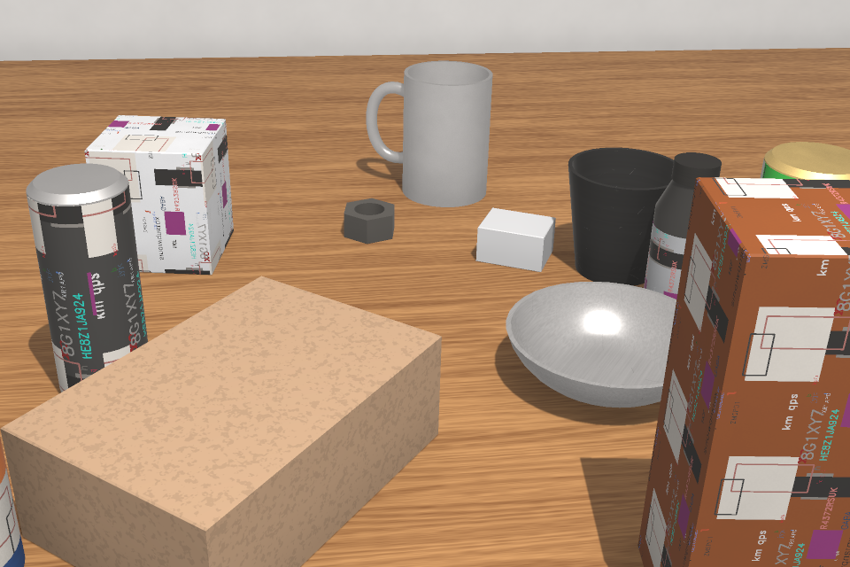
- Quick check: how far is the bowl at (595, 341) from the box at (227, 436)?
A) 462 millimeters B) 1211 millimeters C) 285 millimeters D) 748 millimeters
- C
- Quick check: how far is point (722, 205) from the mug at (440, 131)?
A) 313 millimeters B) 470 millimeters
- B
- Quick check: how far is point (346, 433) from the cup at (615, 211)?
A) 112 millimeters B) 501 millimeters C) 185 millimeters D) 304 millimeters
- D
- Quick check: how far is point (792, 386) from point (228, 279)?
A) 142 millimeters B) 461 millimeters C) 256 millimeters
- B
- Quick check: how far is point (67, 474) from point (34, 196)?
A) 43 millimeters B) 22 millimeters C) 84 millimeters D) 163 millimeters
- D
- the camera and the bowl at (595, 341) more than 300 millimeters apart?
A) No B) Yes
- B
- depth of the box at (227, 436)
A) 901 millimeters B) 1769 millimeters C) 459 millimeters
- C
